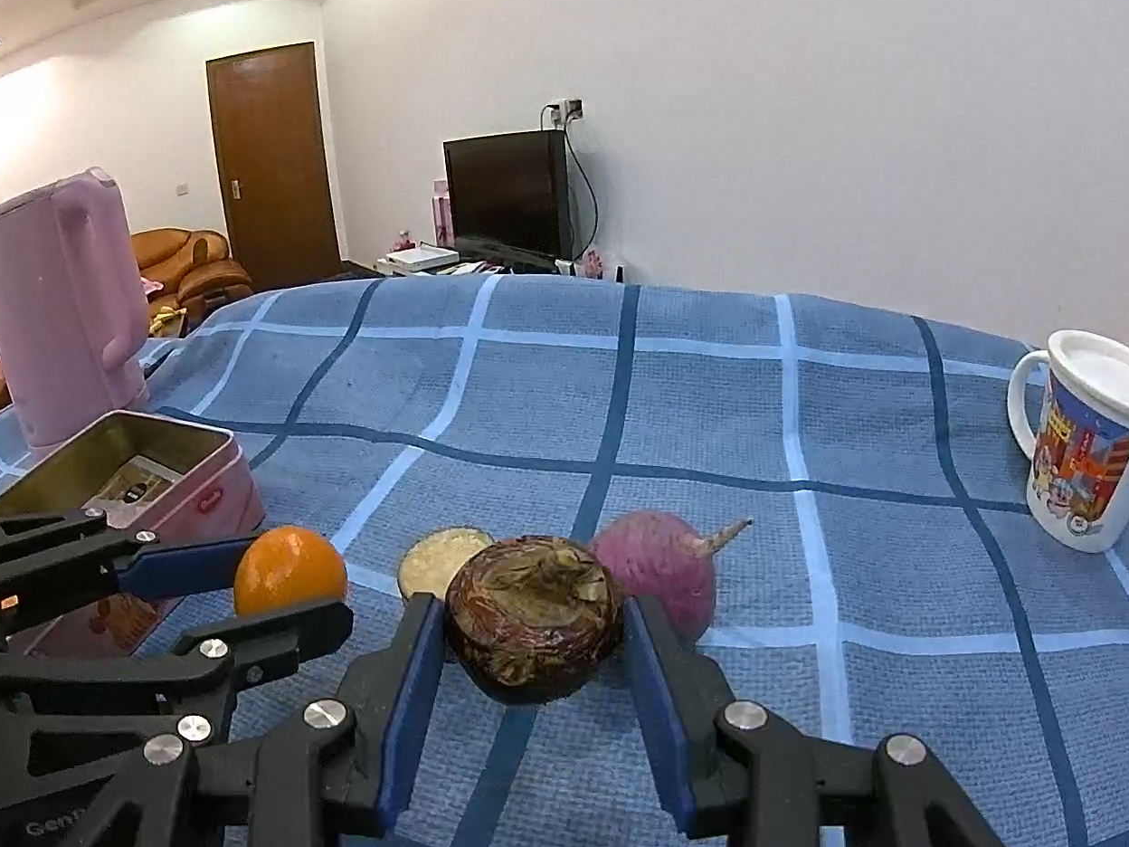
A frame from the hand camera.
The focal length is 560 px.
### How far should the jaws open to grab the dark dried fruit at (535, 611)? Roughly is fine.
I'd put it at 4 cm.

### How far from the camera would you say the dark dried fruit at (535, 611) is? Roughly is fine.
Depth: 11 cm.

